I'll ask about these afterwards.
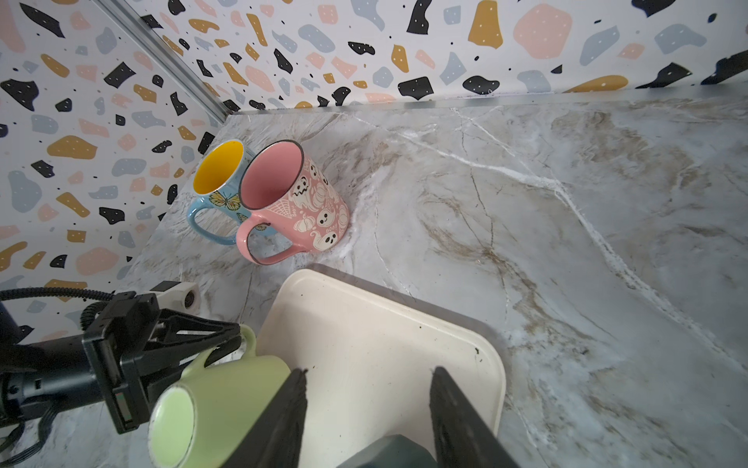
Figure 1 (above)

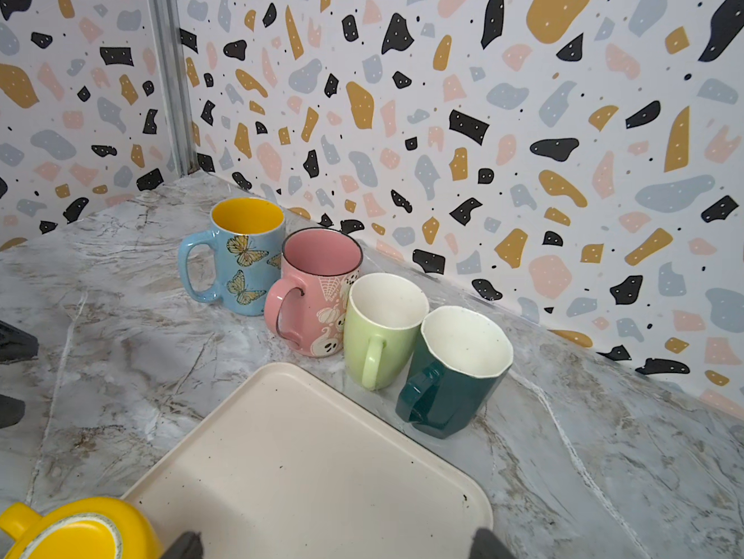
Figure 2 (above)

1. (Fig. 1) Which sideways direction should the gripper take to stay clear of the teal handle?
right
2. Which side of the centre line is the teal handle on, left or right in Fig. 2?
left
